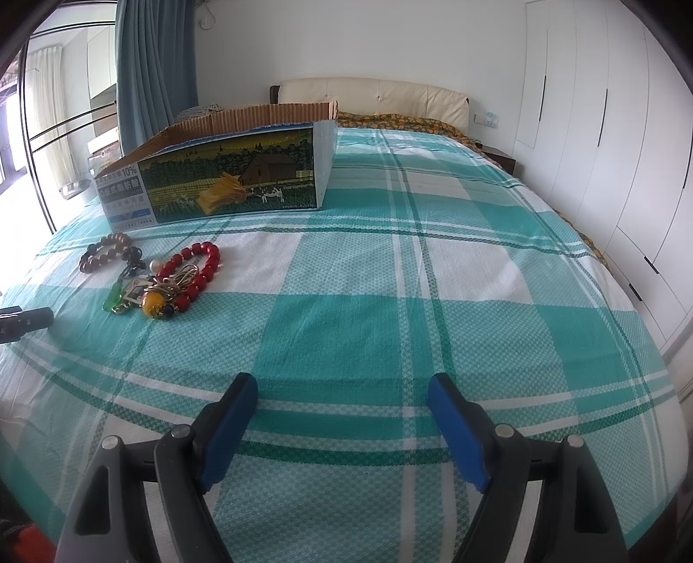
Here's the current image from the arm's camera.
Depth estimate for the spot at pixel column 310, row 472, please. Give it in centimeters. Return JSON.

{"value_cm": 8.5}

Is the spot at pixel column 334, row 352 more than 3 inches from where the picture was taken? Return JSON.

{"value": true}

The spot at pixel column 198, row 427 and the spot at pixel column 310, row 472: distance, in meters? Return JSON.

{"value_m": 0.048}

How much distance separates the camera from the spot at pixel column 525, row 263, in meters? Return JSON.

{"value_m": 0.194}

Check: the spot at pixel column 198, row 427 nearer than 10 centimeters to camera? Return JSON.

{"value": true}

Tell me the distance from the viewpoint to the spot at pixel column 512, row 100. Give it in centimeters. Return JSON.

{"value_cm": 184.9}

